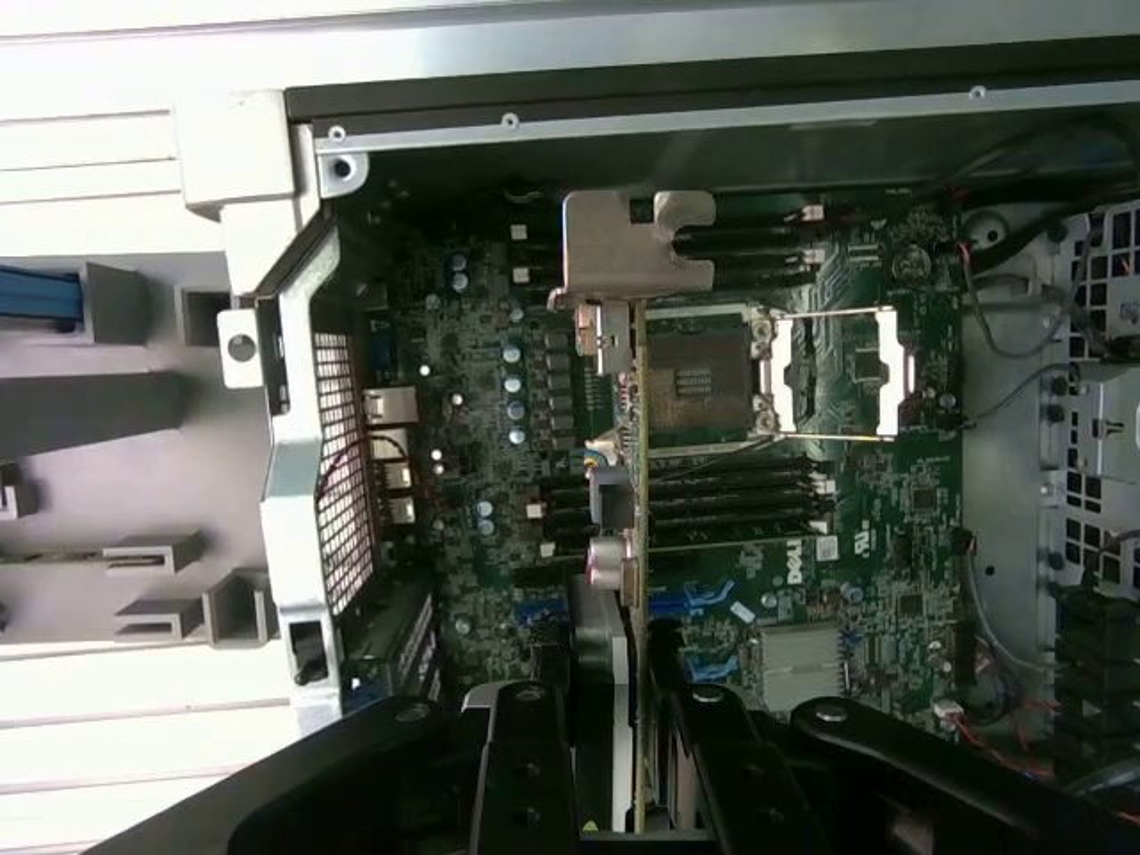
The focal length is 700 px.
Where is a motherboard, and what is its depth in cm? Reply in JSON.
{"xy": [802, 521], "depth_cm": 36.1}
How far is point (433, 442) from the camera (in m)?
0.36
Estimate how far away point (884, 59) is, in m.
0.20
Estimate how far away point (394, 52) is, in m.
0.35
